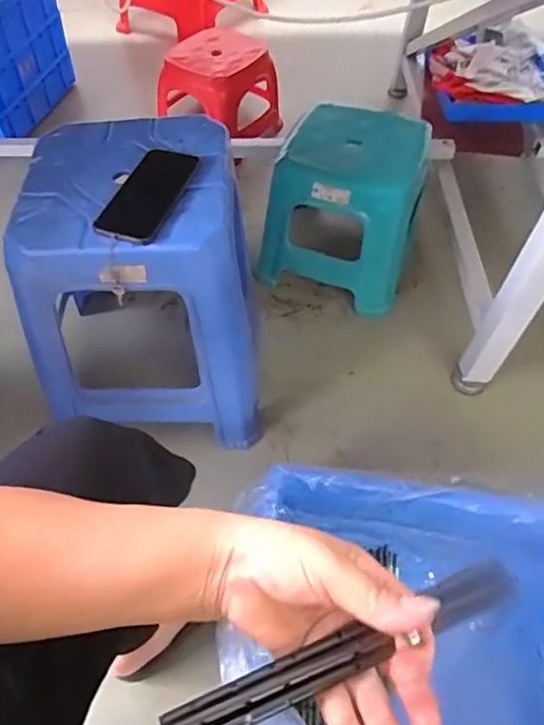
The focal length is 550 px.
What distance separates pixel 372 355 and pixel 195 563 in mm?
747

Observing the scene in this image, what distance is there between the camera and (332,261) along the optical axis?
1.03 meters

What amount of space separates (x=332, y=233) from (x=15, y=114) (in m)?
0.96

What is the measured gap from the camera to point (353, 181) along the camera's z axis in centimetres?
92.3

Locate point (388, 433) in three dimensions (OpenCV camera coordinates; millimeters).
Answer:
(179, 107, 947)

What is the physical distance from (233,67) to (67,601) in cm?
116.7

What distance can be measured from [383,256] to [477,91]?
0.47 metres

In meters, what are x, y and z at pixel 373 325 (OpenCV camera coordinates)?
(0.182, -0.077, 1.072)

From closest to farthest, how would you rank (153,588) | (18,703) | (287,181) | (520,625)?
(153,588) < (18,703) < (520,625) < (287,181)

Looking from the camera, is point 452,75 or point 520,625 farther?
point 452,75

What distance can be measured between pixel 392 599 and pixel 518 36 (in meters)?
1.41

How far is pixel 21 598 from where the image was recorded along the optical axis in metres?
0.32

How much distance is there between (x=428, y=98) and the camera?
1.24 m

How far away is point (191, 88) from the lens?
1.28 m

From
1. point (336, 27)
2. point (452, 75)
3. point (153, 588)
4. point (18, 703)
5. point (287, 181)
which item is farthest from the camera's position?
point (336, 27)

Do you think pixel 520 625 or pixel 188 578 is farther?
pixel 520 625

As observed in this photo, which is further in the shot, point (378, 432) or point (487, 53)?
point (487, 53)

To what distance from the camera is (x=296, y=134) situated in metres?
0.95

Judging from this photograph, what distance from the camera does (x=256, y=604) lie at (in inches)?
13.51

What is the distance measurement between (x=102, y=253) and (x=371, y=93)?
4.831 ft

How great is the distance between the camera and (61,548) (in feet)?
1.08

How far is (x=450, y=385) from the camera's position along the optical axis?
0.97 m

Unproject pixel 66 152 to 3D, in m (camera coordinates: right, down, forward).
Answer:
(-0.286, -0.295, 0.702)
